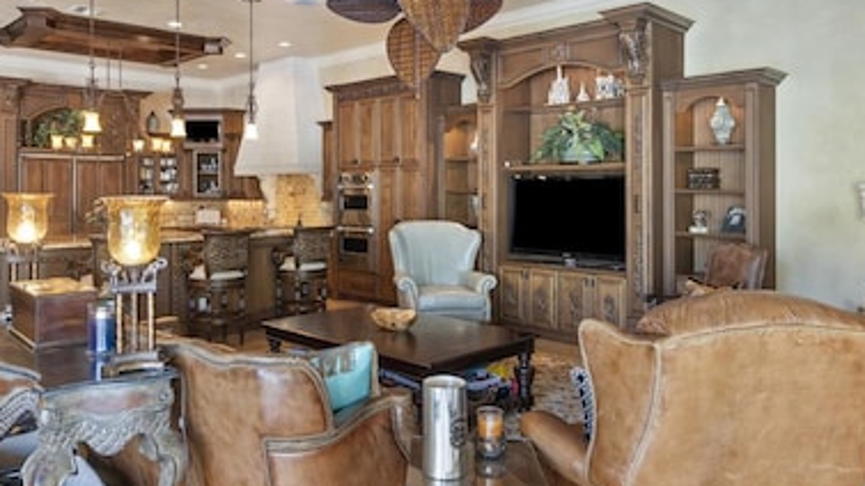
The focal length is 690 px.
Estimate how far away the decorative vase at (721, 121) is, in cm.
518.8
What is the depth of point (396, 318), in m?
4.051
